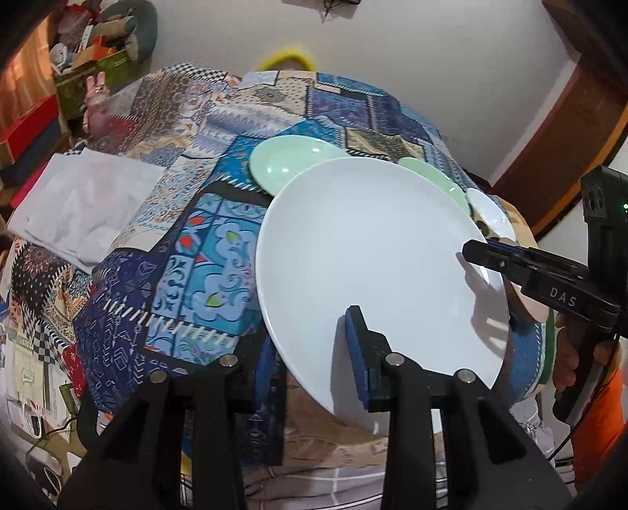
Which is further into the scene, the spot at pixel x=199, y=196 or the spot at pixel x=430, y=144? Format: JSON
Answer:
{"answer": "spot at pixel x=430, y=144"}
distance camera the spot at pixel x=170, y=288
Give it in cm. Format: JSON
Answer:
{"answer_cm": 18.5}
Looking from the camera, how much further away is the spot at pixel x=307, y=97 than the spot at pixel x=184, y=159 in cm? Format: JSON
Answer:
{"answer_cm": 20.3}
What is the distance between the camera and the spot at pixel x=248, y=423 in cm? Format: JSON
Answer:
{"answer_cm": 14.5}
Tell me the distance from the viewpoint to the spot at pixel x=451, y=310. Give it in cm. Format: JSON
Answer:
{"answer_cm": 14.8}
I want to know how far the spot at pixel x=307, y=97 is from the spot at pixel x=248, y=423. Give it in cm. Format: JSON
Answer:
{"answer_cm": 73.1}
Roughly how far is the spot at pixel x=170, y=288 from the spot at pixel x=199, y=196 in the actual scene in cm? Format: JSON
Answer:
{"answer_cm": 12.8}
